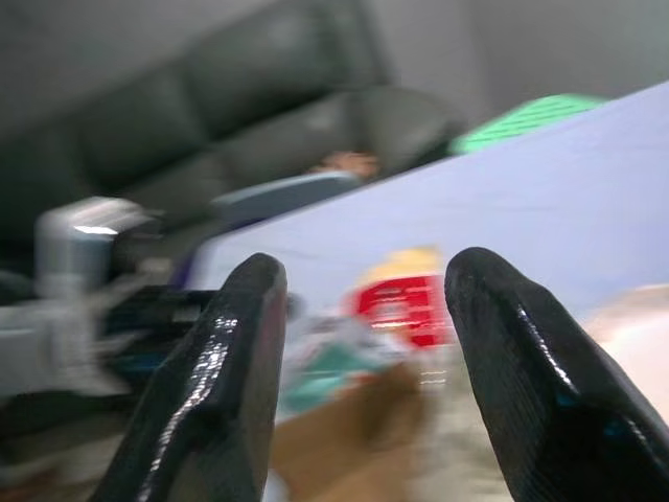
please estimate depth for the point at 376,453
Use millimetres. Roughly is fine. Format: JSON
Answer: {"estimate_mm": 248}
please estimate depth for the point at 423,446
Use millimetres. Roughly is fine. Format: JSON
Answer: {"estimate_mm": 235}
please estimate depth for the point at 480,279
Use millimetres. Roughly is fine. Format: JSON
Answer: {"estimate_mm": 84}
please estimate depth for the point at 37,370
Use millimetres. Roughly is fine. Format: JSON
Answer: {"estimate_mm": 248}
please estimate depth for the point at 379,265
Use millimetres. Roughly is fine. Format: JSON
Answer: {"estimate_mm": 368}
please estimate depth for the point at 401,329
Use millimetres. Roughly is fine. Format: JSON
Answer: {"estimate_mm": 297}
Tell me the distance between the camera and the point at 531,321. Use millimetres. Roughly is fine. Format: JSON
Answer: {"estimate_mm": 67}
